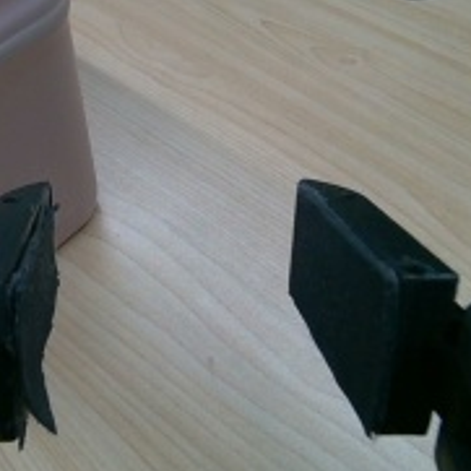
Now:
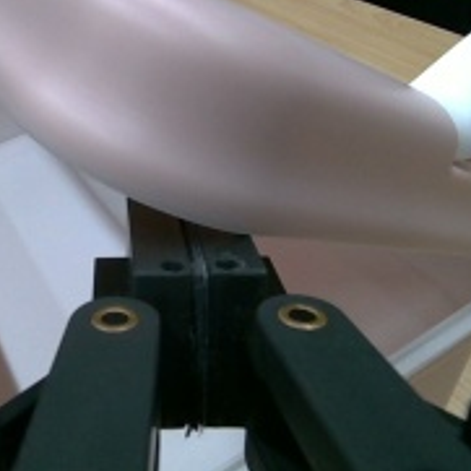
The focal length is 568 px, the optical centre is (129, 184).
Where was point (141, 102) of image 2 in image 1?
out of view
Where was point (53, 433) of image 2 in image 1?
on the gripper
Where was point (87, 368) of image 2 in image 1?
on the gripper
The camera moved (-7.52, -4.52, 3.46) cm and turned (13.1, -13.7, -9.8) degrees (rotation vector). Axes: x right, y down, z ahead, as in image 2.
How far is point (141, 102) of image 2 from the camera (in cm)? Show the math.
Same point in image 1: out of view, so can't triangulate
Estimated depth ≈ 7.5 cm
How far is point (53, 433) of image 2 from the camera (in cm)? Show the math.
Same point in image 1: it moves with the camera, so can't triangulate
Estimated depth ≈ 5.2 cm
